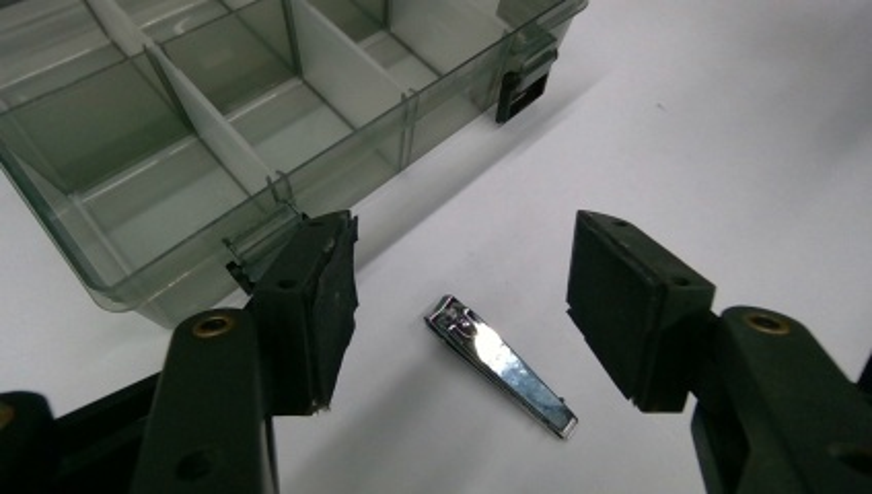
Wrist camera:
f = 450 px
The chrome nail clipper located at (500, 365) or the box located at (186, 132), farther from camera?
Given the chrome nail clipper located at (500, 365) and the box located at (186, 132), the farther one from the lens is the box.
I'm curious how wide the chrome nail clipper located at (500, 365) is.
The chrome nail clipper located at (500, 365) is approximately 0.5 in in width.
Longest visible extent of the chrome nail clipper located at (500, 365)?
From one end to the other, the chrome nail clipper located at (500, 365) is roughly 2.2 in.
